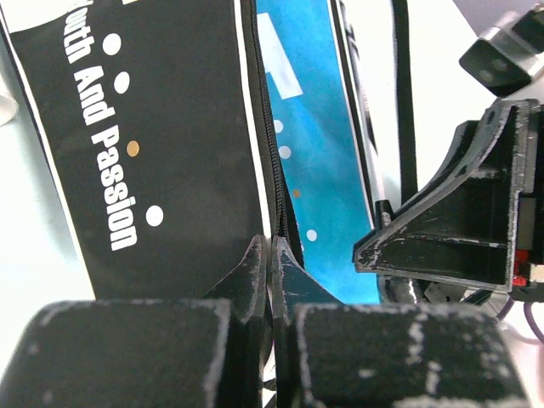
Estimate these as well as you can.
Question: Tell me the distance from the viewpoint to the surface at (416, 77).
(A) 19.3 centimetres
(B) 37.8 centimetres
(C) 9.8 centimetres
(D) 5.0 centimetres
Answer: (B) 37.8 centimetres

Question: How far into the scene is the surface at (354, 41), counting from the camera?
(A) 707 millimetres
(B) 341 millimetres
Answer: (B) 341 millimetres

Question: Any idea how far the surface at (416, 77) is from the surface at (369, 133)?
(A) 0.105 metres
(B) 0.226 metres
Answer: (A) 0.105 metres

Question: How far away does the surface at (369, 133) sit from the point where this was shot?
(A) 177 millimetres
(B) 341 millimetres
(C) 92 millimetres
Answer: (B) 341 millimetres

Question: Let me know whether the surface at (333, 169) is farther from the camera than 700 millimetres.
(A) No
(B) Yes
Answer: (A) No

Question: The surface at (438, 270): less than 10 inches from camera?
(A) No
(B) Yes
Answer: (B) Yes

